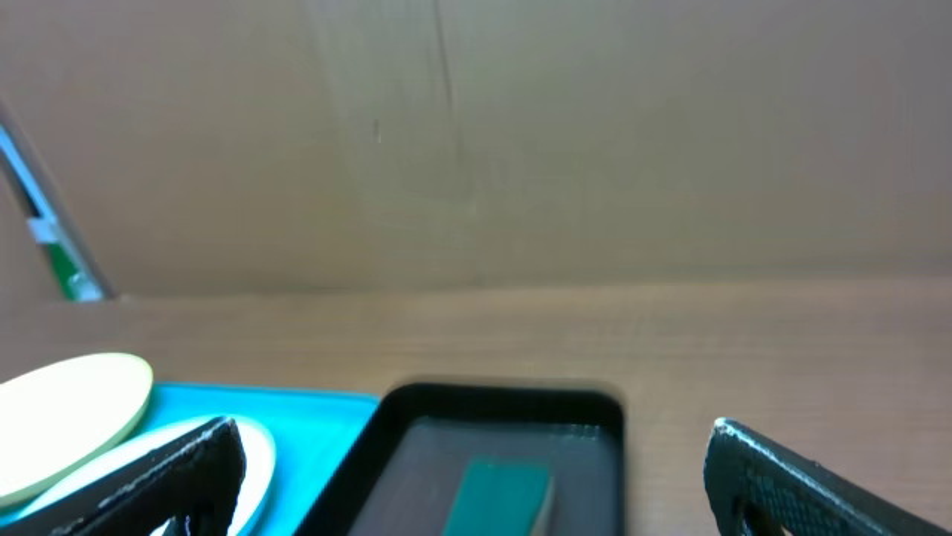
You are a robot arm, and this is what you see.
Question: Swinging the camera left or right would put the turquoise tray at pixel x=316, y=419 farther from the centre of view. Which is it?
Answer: Right.

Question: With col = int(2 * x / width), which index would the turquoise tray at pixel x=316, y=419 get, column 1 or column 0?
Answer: Column 0.

